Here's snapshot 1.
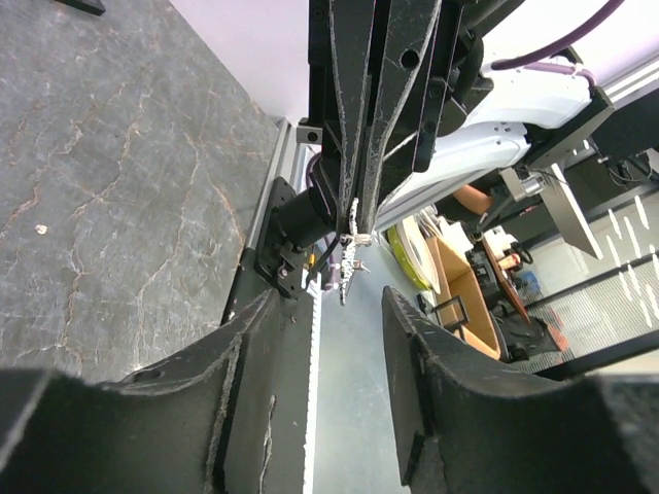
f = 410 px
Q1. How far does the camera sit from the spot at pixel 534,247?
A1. 158.1 in

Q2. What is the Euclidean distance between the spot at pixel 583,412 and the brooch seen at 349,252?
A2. 4.6 in

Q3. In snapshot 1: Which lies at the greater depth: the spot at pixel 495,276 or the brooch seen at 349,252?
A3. the spot at pixel 495,276

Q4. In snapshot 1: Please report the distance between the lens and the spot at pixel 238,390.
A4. 3.5 in

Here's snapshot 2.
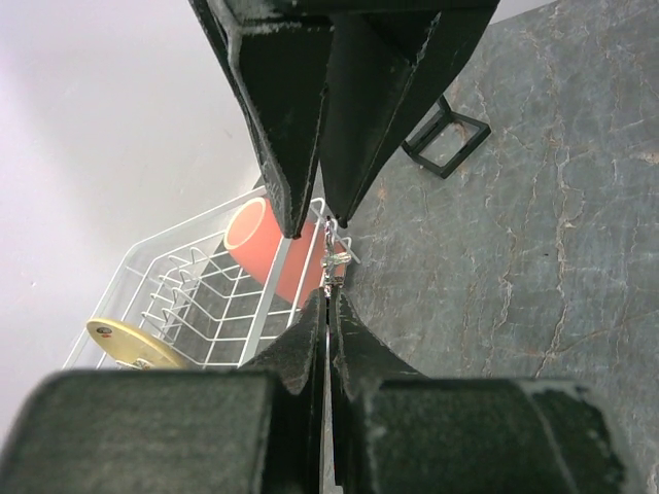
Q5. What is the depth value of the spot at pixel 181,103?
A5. 26.6 in

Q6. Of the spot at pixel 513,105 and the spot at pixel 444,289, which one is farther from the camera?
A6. the spot at pixel 513,105

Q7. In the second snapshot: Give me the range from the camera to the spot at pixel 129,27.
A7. 24.3 in

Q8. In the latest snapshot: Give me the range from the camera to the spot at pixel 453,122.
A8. 18.1 in

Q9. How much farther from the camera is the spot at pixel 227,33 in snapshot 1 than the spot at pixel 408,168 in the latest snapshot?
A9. 6.5 in

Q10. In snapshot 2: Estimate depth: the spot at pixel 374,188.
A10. 19.5 in

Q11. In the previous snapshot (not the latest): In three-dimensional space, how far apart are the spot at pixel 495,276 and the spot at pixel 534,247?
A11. 44.3 in

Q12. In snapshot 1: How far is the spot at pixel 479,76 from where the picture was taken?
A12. 13.1 in

